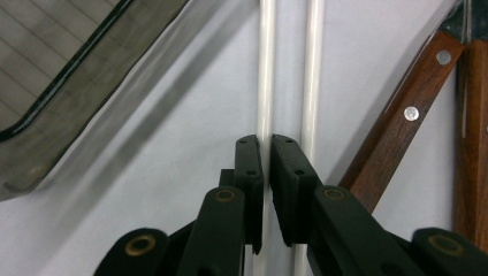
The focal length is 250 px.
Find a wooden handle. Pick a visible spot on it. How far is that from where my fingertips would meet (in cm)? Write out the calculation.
Where the fingertips would meet: pixel (265, 155), depth ≈ 11.4 cm
Wooden handle: pixel (368, 175), depth ≈ 10.1 cm
Forward = object depth - fingertip depth = 10.1 - 11.4 = -1.3 cm
Right of the fingertips ≈ 4.1 cm
Down from the fingertips ≈ 0.8 cm
Total distance = √(forward² + right² + down²) = √((-1.3)² + 4.1² + 0.8²) = 4.4 cm
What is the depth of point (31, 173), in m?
0.096
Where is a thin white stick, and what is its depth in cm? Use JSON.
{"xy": [268, 29], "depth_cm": 11.0}
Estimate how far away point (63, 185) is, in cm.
10.9
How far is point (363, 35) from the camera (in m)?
0.111
